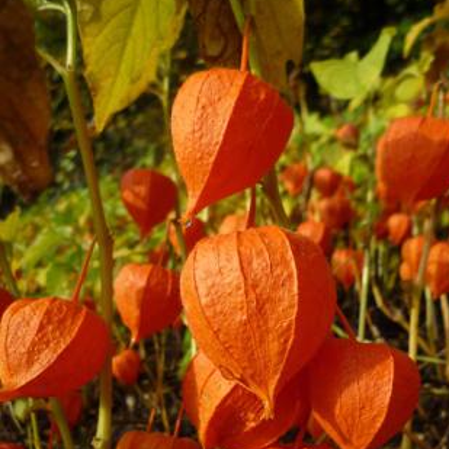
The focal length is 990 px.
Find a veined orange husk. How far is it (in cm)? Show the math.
Location: (259, 305)
Endpoints: (247, 230), (272, 414)
Span in the image = √((272 - 247)² + (414 - 230)²) = 186 px
Real span ≈ 5.3 cm
Distance from the camera = focal length · real span / span in the image = 990 · 5.3 / 186 = 28.2 cm
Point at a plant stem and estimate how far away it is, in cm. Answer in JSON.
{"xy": [106, 266], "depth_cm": 34.1}
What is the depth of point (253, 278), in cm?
27.8
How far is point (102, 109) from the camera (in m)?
0.31
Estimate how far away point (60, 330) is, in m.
0.32
